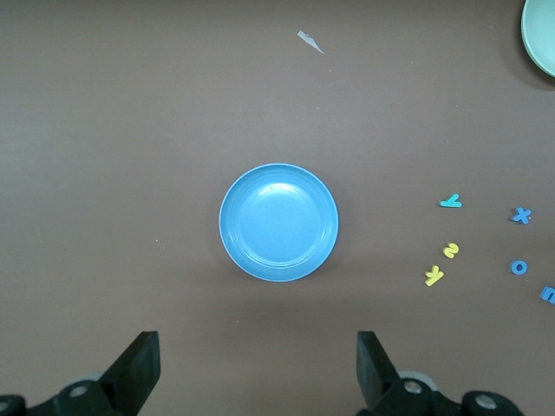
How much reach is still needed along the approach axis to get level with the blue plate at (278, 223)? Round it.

Approx. 41 cm

